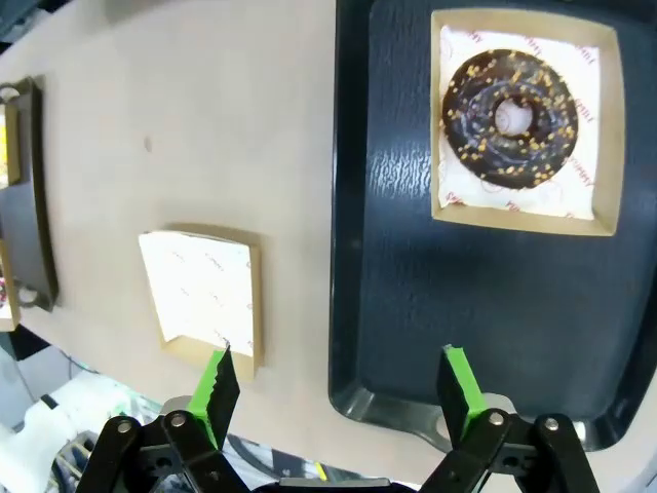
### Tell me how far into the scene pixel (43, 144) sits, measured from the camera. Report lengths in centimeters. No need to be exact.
Approximately 43 cm

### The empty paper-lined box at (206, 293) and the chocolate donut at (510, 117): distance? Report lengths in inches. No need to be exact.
Approximately 13 in

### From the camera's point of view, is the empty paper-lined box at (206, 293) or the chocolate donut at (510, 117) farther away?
The empty paper-lined box

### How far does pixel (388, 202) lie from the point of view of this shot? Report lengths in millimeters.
Approximately 283 mm

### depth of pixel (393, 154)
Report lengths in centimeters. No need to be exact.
Approximately 27 cm

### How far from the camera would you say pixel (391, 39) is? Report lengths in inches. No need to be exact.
Approximately 10 in

